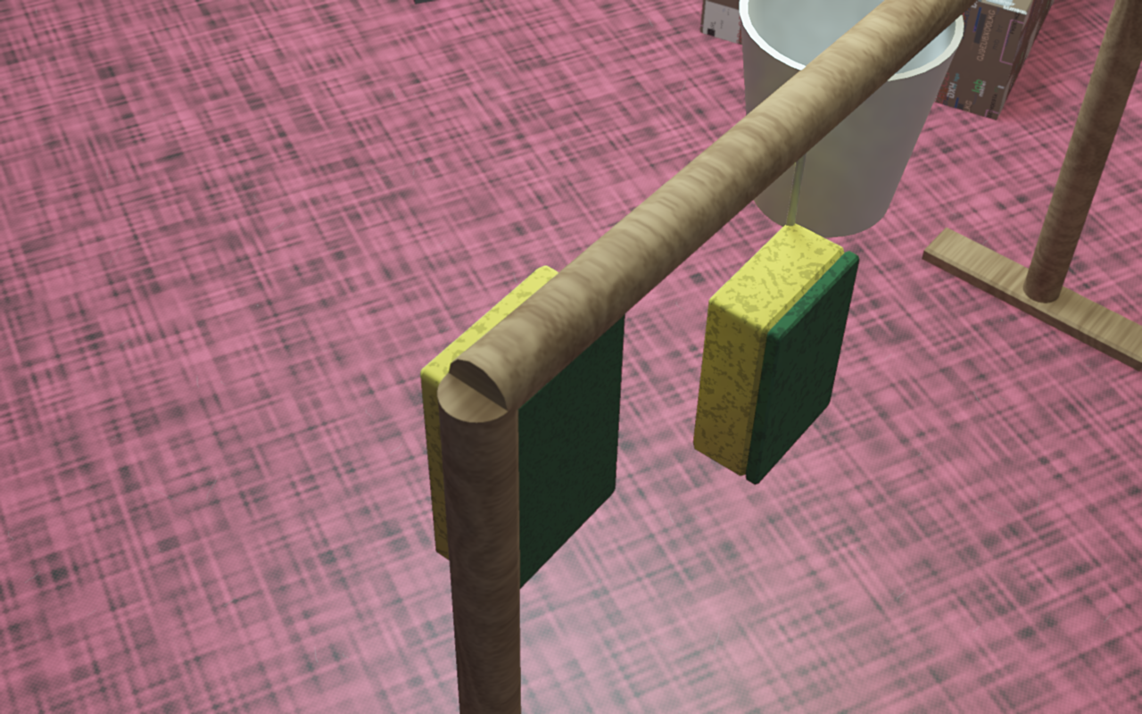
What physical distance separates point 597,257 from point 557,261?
567 mm

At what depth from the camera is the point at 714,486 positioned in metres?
0.929

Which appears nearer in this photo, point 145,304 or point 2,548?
point 2,548

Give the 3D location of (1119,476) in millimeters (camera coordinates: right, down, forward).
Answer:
(330, 72, 939)

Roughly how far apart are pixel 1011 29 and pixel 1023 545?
15.86 inches

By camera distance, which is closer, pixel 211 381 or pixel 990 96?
pixel 211 381

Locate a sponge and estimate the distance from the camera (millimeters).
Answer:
(773, 351), 571 millimeters

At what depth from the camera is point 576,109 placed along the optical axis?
1168 millimetres

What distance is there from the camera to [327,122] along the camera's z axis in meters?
1.152

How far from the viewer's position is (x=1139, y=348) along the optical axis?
995mm

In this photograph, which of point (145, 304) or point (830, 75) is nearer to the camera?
point (830, 75)

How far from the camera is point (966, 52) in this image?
1139 mm

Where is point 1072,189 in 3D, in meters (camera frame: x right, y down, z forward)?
(0.305, -0.102, 0.951)

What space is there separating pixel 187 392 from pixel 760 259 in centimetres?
49.4

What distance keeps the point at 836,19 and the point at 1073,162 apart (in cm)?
32.9

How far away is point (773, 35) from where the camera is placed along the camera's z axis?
0.665 metres

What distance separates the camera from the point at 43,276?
3.408 feet

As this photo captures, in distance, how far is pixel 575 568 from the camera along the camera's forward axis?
887mm
